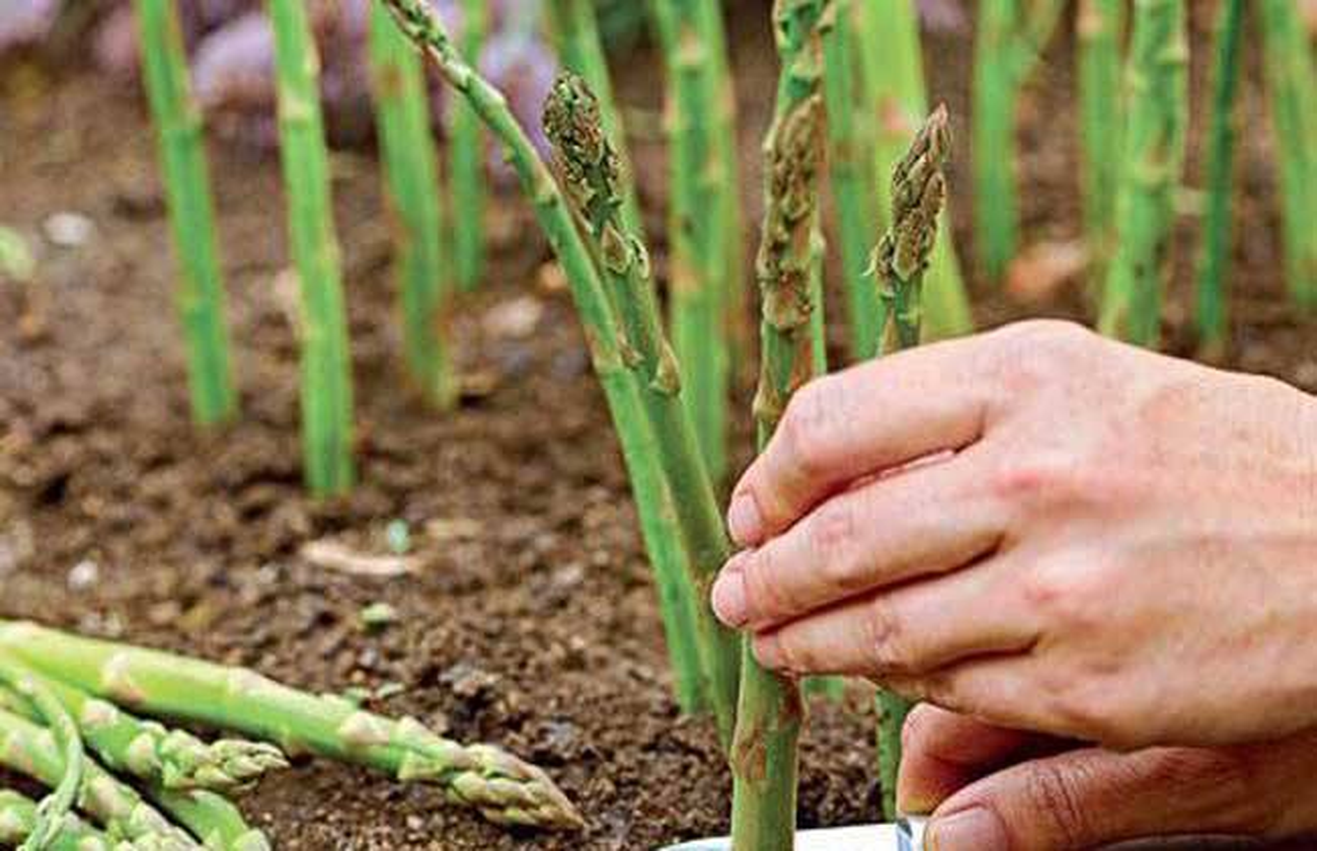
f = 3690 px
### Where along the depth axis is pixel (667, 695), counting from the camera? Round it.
119 cm

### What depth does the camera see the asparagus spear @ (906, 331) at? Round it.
96 cm

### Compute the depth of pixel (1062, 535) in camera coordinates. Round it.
86 cm

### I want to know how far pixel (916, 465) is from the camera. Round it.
88 cm

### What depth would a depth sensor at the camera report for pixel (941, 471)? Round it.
87 cm

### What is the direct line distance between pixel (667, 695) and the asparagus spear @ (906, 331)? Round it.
26 cm

